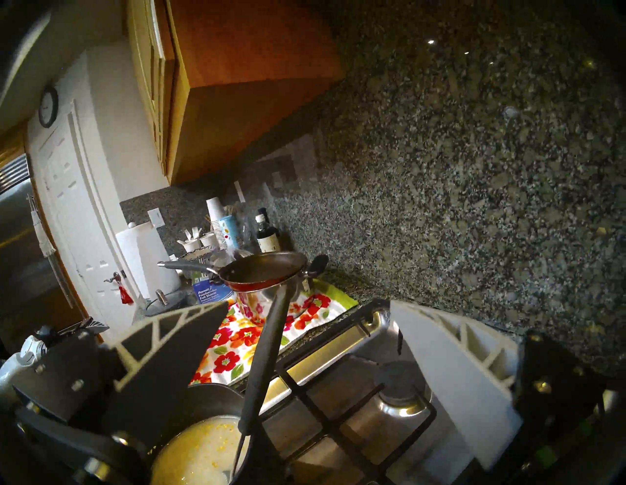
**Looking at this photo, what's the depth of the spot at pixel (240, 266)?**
63.4 cm.

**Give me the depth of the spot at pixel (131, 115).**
126.4 cm.

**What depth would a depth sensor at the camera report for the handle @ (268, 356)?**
18.5 cm.

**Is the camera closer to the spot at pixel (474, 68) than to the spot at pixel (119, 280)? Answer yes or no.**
Yes.

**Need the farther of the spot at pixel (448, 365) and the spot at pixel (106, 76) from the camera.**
The spot at pixel (106, 76).

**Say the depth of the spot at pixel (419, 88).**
31.4 cm.

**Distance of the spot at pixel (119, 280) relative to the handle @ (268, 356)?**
180.3 cm.

